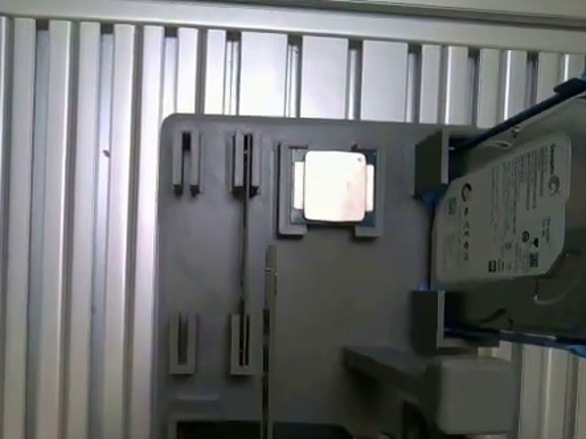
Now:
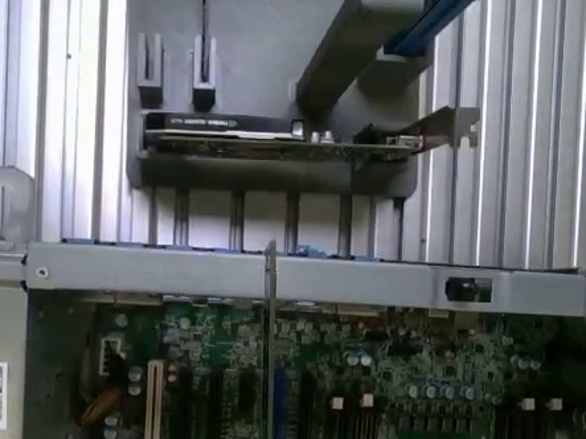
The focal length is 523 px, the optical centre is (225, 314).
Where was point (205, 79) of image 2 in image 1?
[244, 363]
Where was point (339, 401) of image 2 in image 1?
out of view
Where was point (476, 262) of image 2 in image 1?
out of view
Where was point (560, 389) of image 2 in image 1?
out of view
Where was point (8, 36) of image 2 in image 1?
[29, 301]
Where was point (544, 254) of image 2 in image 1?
out of view
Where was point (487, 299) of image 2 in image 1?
out of view
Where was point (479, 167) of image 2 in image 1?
[541, 425]
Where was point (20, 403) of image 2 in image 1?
out of view
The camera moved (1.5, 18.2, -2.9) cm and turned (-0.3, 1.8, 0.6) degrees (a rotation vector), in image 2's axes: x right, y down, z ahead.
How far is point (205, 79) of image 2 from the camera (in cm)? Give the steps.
Same point in image 1: (244, 363)
Lens distortion: small
With the camera's turn undone = (244, 363) rotated by (0.3, -1.8, -0.6) degrees = (228, 360)
Parallax in y = 360 - 79 = 281 px
Pixels from centre = 360 - 314 = 46 px
Depth = (focal length * move down - pixels from centre * move ahead) / parallax = (523 * 18.2 - 46 * (-2.9)) / 281 = (9518.6 - (-133.4)) / 281 = 9652 / 281 = 34.3 cm
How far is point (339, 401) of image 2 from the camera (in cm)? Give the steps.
Same point in image 1: out of view, so can't triangulate
Estimated depth ~ 34.1 cm
